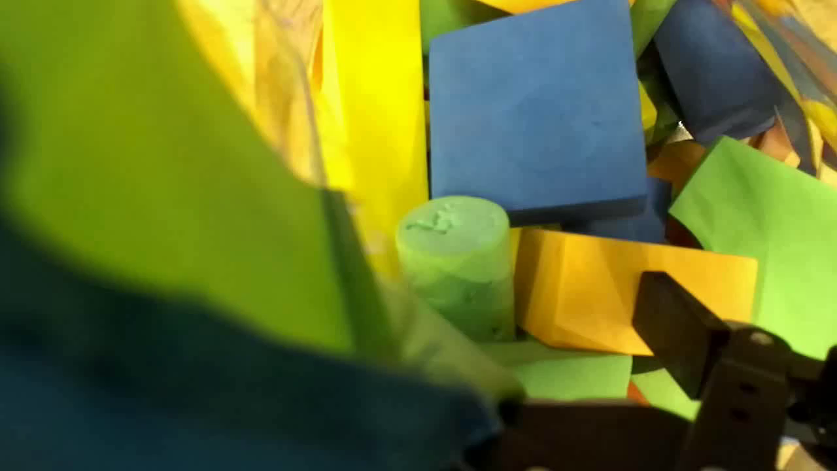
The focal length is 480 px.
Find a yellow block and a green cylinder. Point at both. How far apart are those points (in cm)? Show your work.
Yellow block: at (579, 270), depth ~ 16.3 cm
Green cylinder: at (452, 239), depth ~ 16.0 cm
Gap in the image plane ~ 4.5 cm
Depth gap = 16.3 - 16.0 = 0.3 cm
Total distance = sqrt(gap in the image plane**2 + depth gap**2) = sqrt(4.5**2 + 0.3**2) = 4.5 cm
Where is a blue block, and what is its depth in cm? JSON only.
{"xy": [539, 148], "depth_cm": 18.3}
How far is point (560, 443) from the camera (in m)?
0.083
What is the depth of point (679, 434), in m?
0.086
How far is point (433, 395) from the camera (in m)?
0.087
